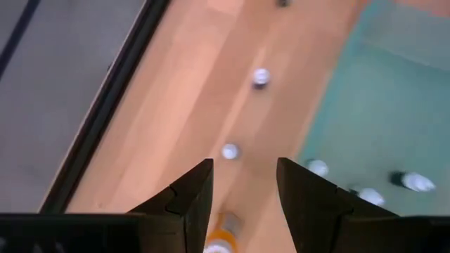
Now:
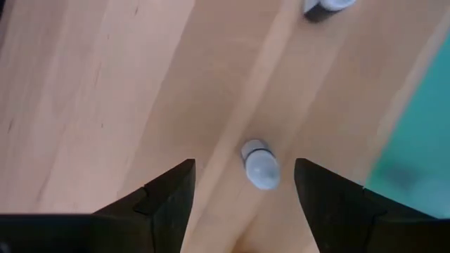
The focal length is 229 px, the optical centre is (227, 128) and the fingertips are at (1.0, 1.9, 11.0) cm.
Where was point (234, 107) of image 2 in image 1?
[221, 127]
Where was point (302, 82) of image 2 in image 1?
[255, 116]
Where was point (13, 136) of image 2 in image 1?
[117, 143]
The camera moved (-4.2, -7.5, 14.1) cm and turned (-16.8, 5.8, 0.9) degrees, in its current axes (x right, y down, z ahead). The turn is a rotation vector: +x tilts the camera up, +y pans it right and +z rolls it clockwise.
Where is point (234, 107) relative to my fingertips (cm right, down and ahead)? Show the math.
Same point in image 1: (221, 127)
Lens distortion: small
With the camera's turn undone = (221, 127) rotated by (16.8, -5.8, -0.9) degrees = (196, 58)
Parallax in y = 58 − 107 = -49 px
Pixels from centre = 58 − 128 = -70 px
Depth = (focal length × move down − pixels from centre × move ahead) / parallax = (229 × (-7.5) − (-70) × 14.1) / (-49) = (-1717.5 − (-987)) / (-49) = -730.5 / (-49) = 14.9 cm
Right of the camera = (x − centre x) × depth / focal length = (234 − 227) × 14.9 / 229 = 0.5 cm
Down from the camera = (y − centre y) × depth / focal length = (107 − 128) × 14.9 / 229 = -1.4 cm
Offset = (right, down, depth) − fingertips = (0.5, -1.4, 14.9) − (1.0, 1.9, 11.0) = (-0.5, -3.3, 3.9) cm
If I closed now, would that point be between the fingertips? no
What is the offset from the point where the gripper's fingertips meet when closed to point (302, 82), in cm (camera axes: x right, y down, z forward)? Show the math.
Same point in image 1: (255, 116)
Lens distortion: small
With the camera's turn undone = (255, 116) rotated by (16.8, -5.8, -0.9) degrees = (232, 46)
Parallax in x = 232 − 302 = -70 px
Pixels from centre = 232 − 227 = 5 px
Depth = (focal length × move right − pixels from centre × move ahead) / parallax = (229 × (-4.2) − 5 × 14.1) / (-70) = (-961.8 − 70.5) / (-70) = -1032.3 / (-70) = 14.7 cm
Right of the camera = (x − centre x) × depth / focal length = (302 − 227) × 14.7 / 229 = 4.8 cm
Down from the camera = (y − centre y) × depth / focal length = (82 − 128) × 14.7 / 229 = -3.0 cm
Offset = (right, down, depth) − fingertips = (4.8, -3.0, 14.7) − (1.0, 1.9, 11.0) = (3.8, -4.9, 3.7) cm
If I closed now, would that point be between the fingertips? no
